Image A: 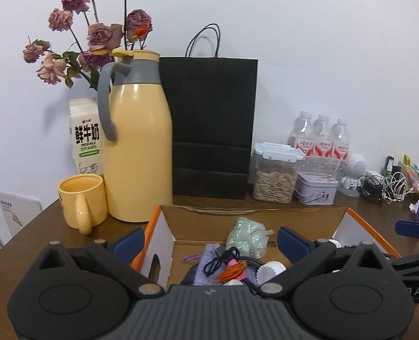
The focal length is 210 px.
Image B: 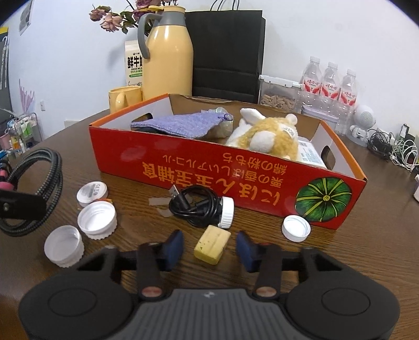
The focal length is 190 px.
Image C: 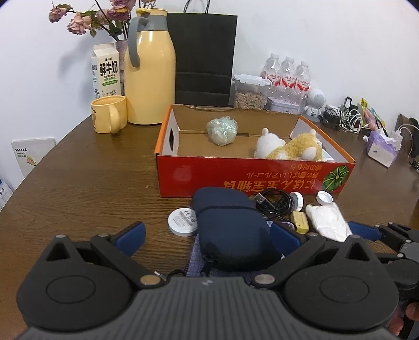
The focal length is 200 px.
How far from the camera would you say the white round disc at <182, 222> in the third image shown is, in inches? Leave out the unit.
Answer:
9.1
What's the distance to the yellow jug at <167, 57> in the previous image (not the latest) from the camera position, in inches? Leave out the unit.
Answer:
15.2
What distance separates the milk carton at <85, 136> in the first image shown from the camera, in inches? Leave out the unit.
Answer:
15.9
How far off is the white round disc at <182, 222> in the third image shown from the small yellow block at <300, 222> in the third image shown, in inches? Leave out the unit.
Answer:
6.1
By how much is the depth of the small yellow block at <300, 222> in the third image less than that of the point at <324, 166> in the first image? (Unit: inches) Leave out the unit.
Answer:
11.6
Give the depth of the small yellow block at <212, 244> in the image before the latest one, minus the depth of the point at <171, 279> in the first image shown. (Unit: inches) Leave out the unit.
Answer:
-3.5
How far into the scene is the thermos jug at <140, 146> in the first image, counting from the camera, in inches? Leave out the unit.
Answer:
13.1
